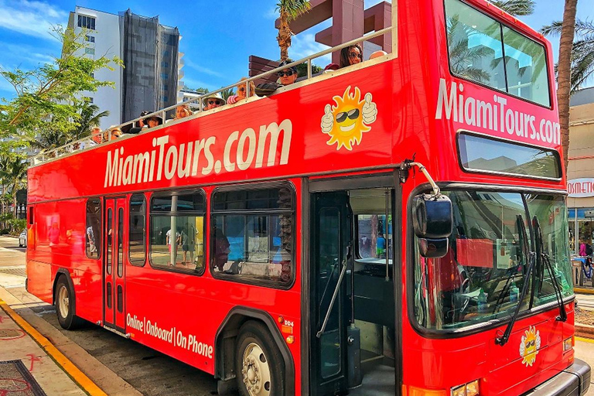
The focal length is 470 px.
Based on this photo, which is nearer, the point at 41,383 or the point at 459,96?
the point at 459,96

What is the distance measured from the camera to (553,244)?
417 cm

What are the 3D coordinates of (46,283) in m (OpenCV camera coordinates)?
(-5.37, 1.83, 9.98)

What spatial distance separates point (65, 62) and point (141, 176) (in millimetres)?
4704

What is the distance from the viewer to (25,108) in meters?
9.76

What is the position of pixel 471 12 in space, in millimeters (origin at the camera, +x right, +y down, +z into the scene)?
(1411, -1498, 3764)

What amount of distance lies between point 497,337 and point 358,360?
143 cm

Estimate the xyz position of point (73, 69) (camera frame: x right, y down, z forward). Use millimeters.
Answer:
(-4687, -2705, 9773)

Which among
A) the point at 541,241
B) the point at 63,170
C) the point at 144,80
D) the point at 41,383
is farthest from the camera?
the point at 144,80

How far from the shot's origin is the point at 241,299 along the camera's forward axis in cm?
481

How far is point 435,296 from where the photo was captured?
3.18m

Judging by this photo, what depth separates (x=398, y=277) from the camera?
3373 millimetres

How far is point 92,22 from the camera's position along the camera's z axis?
74.4 meters

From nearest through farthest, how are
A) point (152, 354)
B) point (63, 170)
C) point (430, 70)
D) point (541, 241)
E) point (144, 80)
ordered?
1. point (430, 70)
2. point (541, 241)
3. point (152, 354)
4. point (63, 170)
5. point (144, 80)

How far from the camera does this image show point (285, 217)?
14.4 feet

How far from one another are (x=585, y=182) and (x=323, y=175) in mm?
19471

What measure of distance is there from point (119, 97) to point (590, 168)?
231 ft

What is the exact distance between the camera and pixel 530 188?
3.88 m

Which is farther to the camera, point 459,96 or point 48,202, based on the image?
point 48,202

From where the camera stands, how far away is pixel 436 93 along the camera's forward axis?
3303 millimetres

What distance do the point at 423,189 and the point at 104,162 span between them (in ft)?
20.6

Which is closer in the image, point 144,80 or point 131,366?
point 131,366

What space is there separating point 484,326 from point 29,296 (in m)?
13.1
